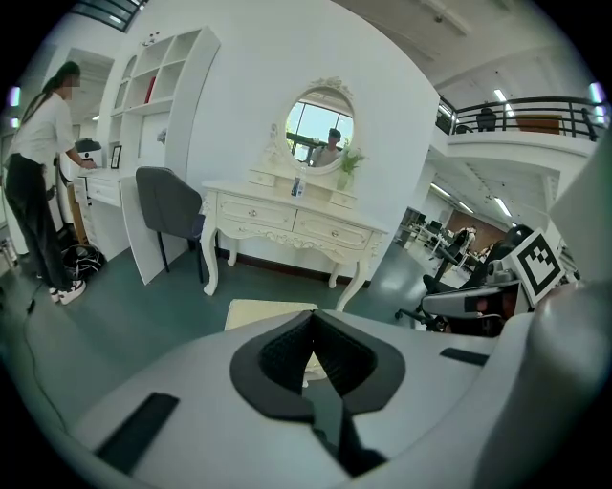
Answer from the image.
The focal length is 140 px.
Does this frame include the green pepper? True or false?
false
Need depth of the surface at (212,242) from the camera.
74 centimeters
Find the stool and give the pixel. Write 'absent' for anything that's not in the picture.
(270,311)
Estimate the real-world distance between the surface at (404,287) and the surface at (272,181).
199 centimeters
